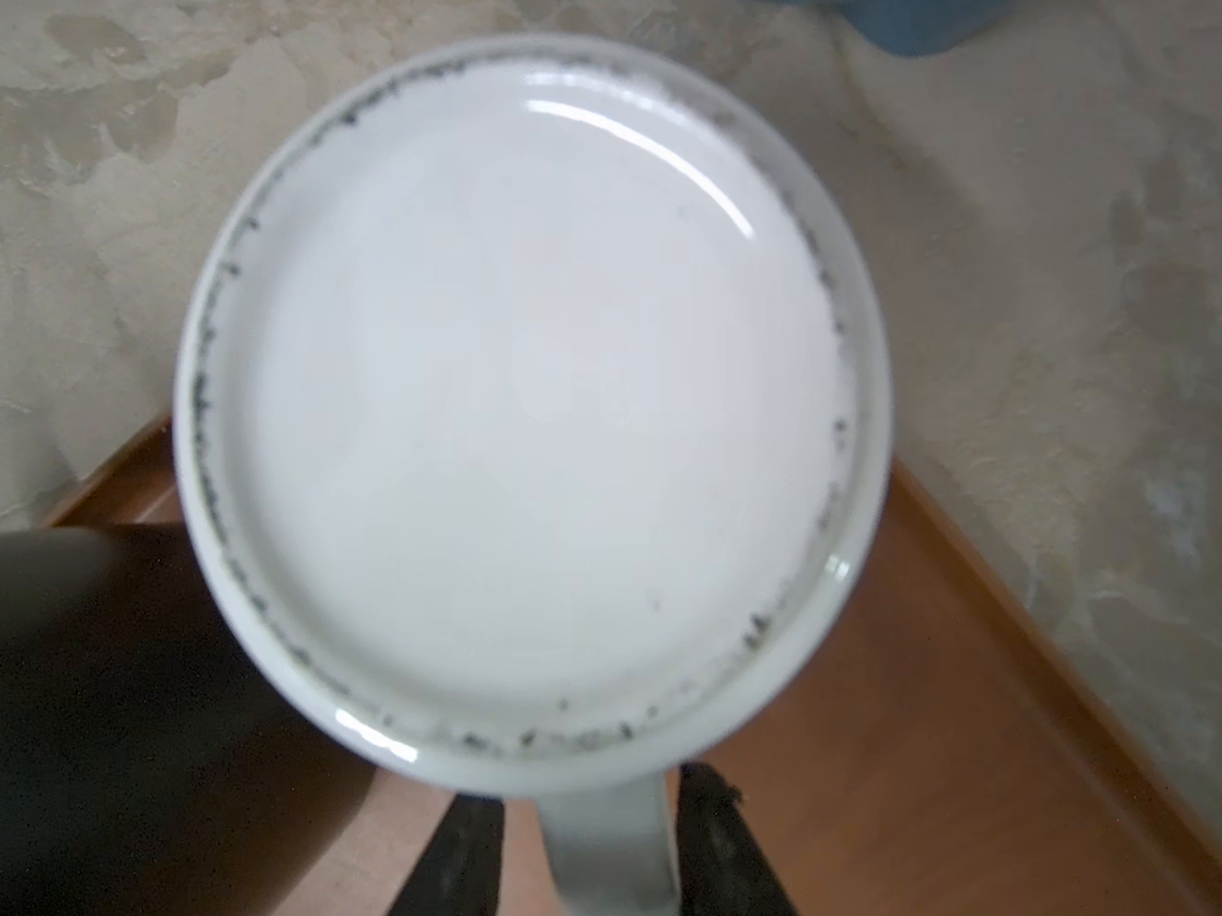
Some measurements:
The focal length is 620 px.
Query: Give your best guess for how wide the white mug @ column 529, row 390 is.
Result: 7.6 cm
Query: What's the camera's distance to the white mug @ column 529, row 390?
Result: 6.8 cm
